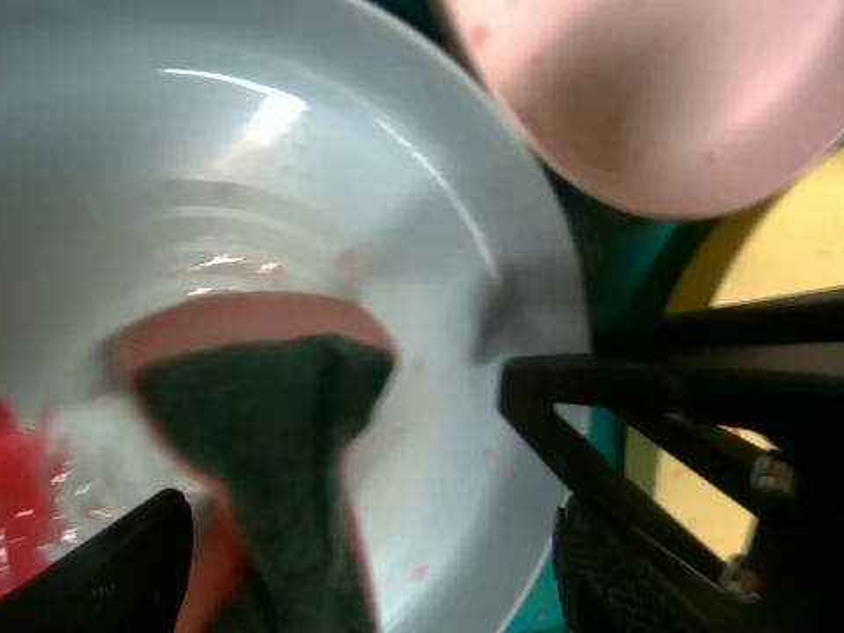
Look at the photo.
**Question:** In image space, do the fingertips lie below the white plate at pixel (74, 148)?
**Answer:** yes

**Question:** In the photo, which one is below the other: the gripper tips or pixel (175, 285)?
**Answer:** the gripper tips

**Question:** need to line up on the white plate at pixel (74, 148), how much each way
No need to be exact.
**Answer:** left by 5 centimeters, up by 5 centimeters

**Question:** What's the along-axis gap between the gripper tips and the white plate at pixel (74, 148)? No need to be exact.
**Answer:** approximately 4 centimeters

